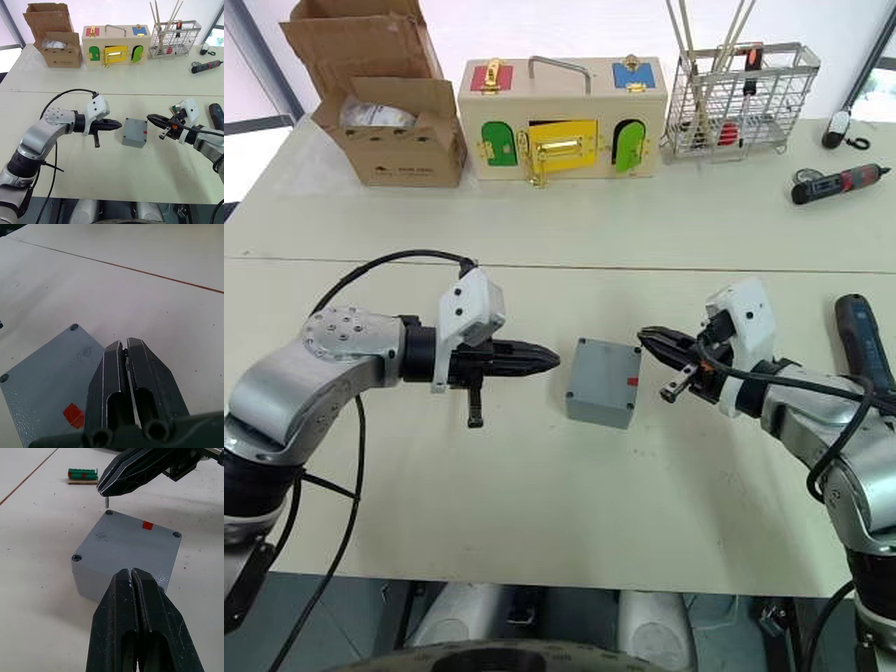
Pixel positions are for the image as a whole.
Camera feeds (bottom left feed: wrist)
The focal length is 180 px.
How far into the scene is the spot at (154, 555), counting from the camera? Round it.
14 centimeters.
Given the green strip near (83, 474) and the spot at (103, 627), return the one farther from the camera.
The green strip near (83, 474).
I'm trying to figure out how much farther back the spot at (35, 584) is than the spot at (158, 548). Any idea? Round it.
5 centimeters.
